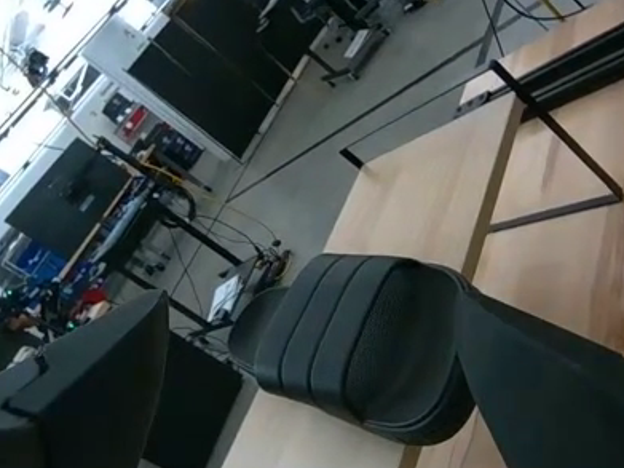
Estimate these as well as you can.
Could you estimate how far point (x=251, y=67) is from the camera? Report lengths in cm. It's roughly 488.8 cm from the lens.
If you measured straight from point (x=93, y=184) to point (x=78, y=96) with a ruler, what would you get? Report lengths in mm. Just about 1855 mm.
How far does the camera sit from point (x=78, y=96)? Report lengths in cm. 440.0 cm, roughly.
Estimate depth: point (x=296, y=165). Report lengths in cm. 436.0 cm or so.
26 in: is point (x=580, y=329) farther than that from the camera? no
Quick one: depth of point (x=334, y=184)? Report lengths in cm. 346.7 cm or so.
